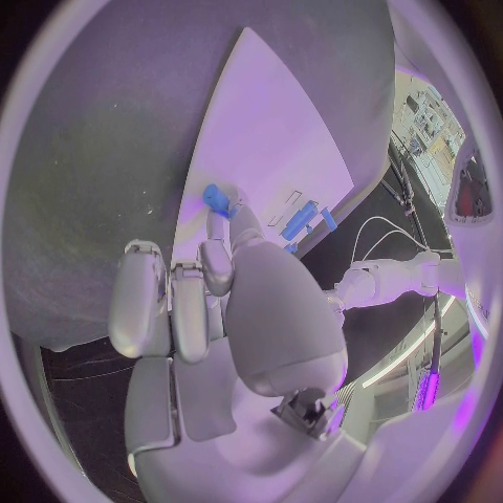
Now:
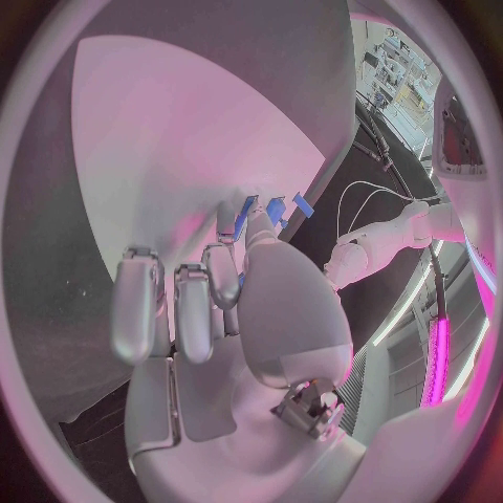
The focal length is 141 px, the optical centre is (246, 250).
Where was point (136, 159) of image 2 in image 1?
[245, 130]
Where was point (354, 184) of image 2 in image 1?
[375, 219]
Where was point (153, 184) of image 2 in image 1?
[246, 152]
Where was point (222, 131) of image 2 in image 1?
[294, 137]
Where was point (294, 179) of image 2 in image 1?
[326, 193]
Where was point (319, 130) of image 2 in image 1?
[354, 158]
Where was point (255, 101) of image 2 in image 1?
[318, 125]
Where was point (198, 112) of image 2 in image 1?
[287, 120]
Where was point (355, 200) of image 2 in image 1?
[374, 234]
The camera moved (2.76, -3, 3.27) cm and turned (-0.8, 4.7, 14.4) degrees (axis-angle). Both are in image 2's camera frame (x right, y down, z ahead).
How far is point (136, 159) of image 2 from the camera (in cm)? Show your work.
Same point in image 1: (245, 130)
Lens distortion: too large to triangulate
Depth ≈ 4.9 cm
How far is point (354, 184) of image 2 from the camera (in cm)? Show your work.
Same point in image 1: (375, 219)
Lens distortion: too large to triangulate
Depth ≈ 57.4 cm
